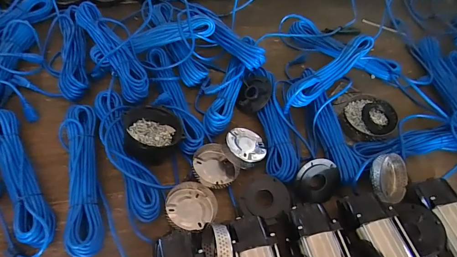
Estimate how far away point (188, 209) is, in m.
0.635
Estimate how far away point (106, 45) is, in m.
0.784
